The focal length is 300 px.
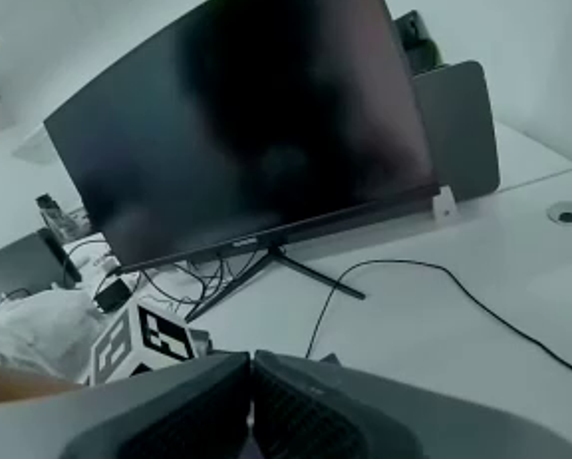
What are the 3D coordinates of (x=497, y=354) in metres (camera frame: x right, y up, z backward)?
(0.229, -0.137, -0.284)

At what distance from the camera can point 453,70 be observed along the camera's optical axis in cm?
40.4

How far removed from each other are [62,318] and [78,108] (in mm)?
421

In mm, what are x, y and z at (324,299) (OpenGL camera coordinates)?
(61, -110, -471)

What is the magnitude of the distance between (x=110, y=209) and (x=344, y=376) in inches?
22.04

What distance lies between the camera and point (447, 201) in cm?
51.2

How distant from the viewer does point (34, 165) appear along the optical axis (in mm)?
3349

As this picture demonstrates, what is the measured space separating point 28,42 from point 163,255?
4260 millimetres

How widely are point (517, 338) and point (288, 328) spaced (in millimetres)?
297

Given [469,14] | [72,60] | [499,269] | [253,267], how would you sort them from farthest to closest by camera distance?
[72,60]
[469,14]
[253,267]
[499,269]

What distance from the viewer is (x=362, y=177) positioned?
1.349ft

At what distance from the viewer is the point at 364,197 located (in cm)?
42.4

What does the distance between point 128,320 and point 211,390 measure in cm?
15.5

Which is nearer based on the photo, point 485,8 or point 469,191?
point 469,191

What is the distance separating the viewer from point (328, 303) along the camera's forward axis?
46.3 centimetres

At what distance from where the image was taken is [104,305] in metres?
0.674

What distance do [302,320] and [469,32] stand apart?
1.001m

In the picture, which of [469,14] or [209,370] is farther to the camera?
[469,14]

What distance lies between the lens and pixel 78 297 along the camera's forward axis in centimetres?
58.5

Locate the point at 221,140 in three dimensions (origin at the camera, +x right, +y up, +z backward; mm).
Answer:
(-93, 130, -417)

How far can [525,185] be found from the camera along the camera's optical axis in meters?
0.498

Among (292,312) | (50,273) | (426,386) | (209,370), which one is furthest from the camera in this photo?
(50,273)

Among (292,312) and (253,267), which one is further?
(253,267)
